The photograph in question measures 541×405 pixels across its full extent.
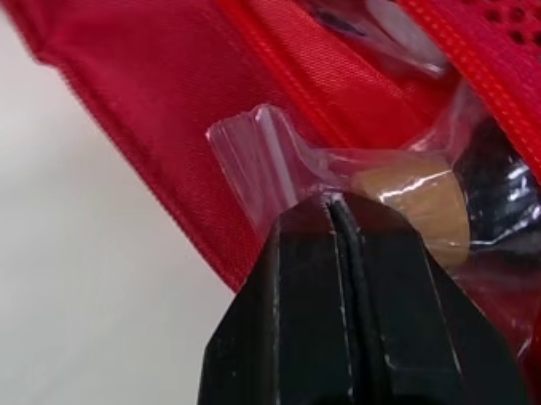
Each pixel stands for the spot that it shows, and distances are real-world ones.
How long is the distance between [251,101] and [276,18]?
1.9 cm

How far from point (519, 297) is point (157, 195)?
6.5cm

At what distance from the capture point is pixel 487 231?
0.320 feet

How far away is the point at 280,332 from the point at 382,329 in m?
0.010

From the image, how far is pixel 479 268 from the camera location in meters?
0.099

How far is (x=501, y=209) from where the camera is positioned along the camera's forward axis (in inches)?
3.80

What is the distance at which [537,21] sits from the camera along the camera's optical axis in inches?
4.36

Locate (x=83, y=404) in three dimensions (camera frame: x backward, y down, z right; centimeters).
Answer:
(-10.5, 3.4, -3.2)

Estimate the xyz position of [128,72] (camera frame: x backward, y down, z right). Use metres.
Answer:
(-0.124, -0.026, -0.029)

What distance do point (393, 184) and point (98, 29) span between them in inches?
2.72

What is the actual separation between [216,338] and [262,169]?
0.162 ft

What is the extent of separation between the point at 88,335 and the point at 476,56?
7.9 centimetres

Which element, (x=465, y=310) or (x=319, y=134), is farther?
(x=319, y=134)

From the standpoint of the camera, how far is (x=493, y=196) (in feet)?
0.321

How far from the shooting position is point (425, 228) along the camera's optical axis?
10.0 centimetres

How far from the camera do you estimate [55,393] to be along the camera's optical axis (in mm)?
105

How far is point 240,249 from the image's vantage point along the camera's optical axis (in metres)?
0.108

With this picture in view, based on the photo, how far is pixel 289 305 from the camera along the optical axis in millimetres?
65

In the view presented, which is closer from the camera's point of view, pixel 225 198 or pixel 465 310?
pixel 465 310

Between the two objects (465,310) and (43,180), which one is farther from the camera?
(43,180)

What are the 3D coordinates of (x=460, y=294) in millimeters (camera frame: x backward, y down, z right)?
(-69, 10, 21)
